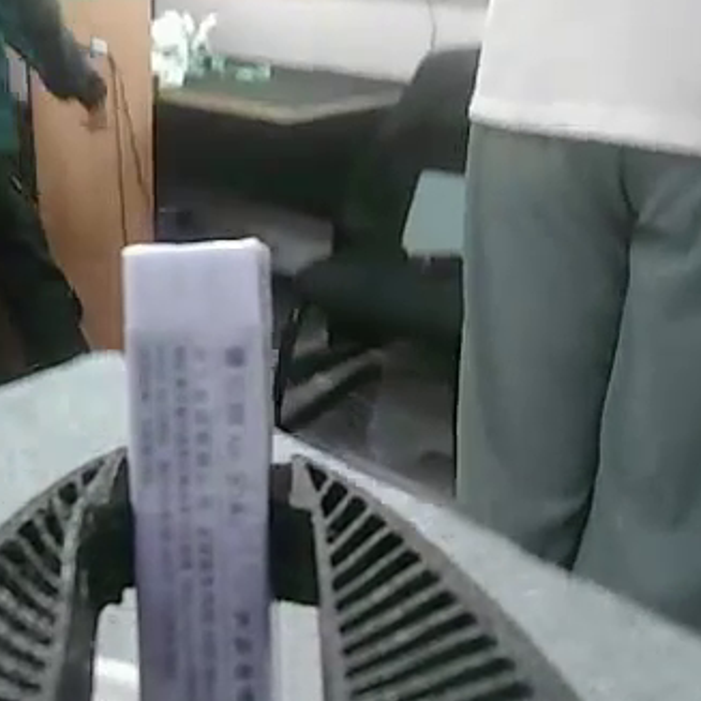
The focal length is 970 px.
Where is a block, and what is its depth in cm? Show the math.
Pixel: (202, 614)
Opposite edges: (131, 505), (268, 503)
Span in the image = √((268 - 131)² + (505 - 503)²) = 137 px
Physical span ≈ 1.7 cm
Depth = focal length · physical span / span in the image = 970 · 1.7 / 137 = 12.0 cm
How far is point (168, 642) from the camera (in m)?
0.122
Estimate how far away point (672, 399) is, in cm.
75.7
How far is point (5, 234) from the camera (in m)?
1.769
